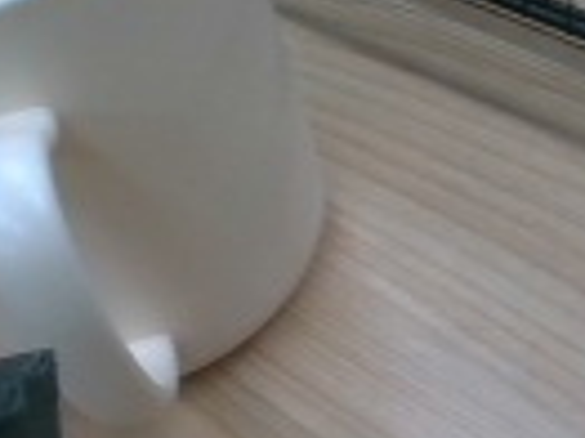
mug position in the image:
(x=24, y=78)
